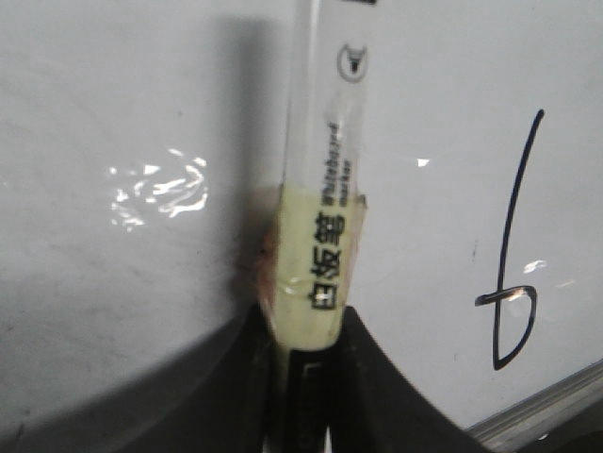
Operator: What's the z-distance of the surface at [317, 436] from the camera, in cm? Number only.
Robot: 9.5
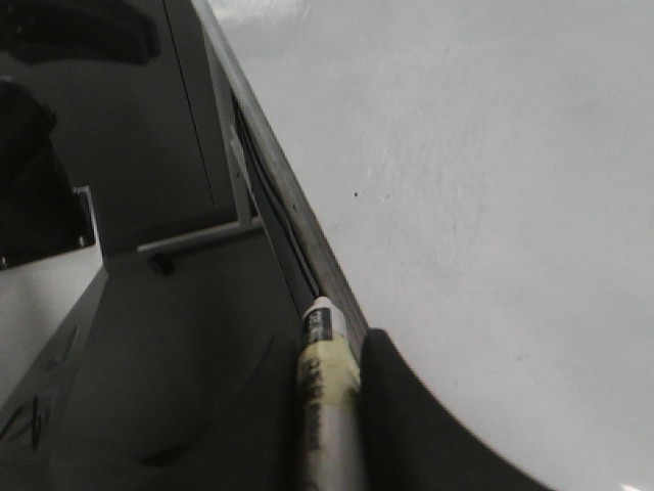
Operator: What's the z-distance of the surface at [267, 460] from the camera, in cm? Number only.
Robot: 6.6
